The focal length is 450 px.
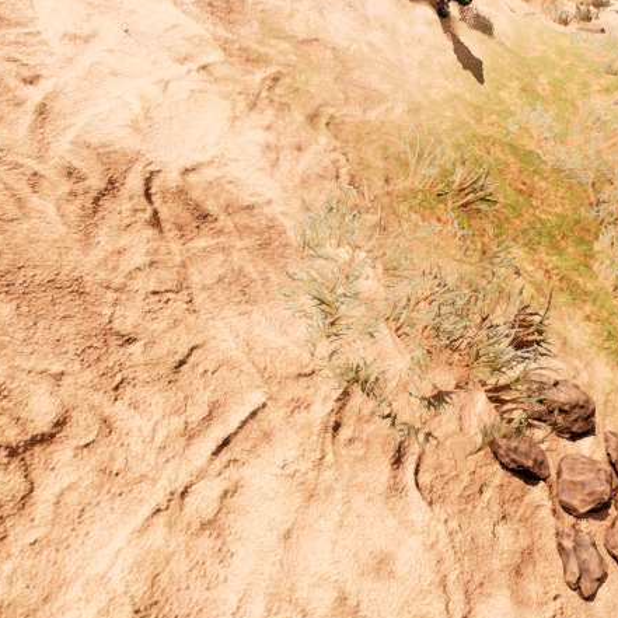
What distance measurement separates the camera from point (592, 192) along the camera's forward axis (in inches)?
85.5

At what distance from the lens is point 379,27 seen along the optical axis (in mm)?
2387

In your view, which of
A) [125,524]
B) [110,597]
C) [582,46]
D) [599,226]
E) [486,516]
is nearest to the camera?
[110,597]

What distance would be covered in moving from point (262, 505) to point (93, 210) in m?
0.94

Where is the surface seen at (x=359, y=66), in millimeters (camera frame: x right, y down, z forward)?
(250, -1174, 2140)

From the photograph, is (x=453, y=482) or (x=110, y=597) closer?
(x=110, y=597)

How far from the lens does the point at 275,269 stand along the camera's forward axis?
4.75ft

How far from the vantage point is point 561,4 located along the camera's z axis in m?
3.34

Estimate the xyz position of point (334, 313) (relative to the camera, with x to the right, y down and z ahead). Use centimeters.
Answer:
(8, 1, 139)

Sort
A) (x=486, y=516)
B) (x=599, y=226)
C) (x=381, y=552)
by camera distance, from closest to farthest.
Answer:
(x=381, y=552) < (x=486, y=516) < (x=599, y=226)

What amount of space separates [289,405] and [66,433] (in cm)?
53

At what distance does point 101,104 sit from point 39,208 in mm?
461

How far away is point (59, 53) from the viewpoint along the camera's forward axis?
1.56 m

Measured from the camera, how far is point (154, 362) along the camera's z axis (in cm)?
117

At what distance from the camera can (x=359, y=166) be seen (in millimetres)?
1789

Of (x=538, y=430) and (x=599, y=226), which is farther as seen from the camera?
(x=599, y=226)

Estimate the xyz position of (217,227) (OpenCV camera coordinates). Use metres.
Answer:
(-0.28, -0.26, 1.44)

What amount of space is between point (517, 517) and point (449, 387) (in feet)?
1.37

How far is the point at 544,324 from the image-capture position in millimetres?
1630

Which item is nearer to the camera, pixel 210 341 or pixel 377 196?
pixel 210 341

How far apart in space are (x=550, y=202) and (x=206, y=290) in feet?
5.82

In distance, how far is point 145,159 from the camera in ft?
4.90

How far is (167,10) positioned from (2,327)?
4.77ft
